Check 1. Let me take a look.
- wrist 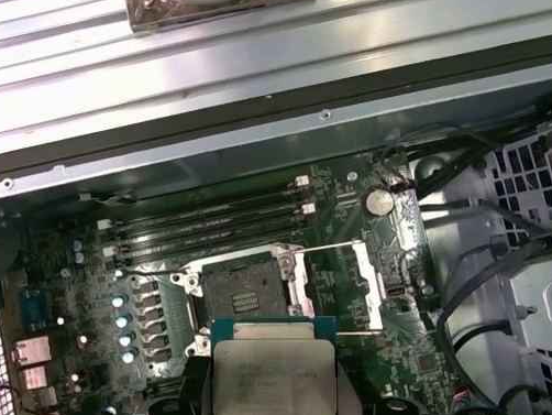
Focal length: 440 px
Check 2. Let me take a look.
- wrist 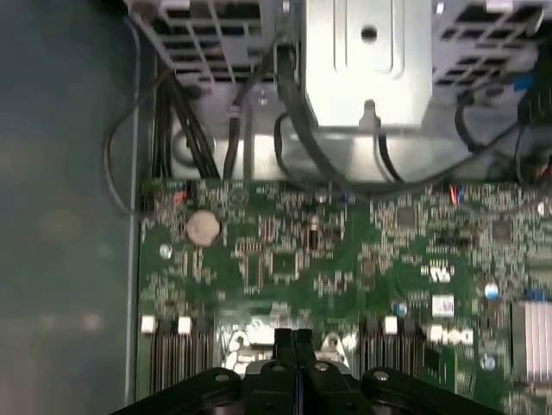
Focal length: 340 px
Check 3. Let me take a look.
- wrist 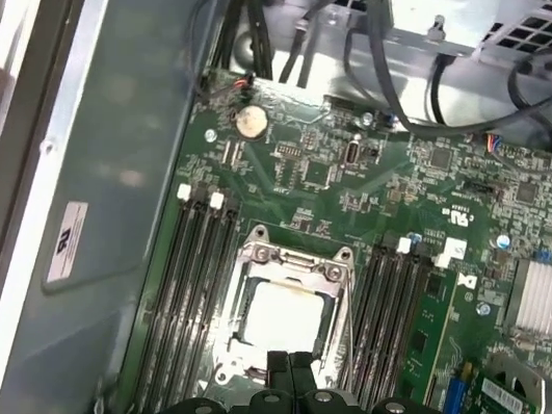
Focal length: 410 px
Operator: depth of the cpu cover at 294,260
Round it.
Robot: Estimated at 0.26 metres.
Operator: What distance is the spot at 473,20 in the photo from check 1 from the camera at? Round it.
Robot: It's 0.37 metres away.
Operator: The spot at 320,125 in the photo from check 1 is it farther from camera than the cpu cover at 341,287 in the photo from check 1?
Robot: Nope.
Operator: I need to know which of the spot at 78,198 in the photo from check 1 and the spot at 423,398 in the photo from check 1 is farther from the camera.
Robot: It's the spot at 423,398 in the photo from check 1.
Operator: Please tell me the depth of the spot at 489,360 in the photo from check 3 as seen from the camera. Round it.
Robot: Maybe 0.24 metres.
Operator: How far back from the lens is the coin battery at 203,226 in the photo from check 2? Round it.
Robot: 0.20 metres, roughly.
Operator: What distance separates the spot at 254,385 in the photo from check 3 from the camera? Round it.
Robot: 0.25 metres.
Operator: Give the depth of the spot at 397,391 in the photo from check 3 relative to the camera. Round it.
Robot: 0.25 metres, roughly.
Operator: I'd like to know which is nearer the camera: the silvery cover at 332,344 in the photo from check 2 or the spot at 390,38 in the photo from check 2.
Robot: It's the spot at 390,38 in the photo from check 2.
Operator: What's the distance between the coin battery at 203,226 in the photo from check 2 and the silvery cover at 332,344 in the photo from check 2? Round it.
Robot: Approximately 0.10 metres.
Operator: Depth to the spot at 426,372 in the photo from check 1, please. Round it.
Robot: Roughly 0.33 metres from the viewpoint.
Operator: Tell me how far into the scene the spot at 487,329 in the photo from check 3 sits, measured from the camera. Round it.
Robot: Around 0.26 metres.
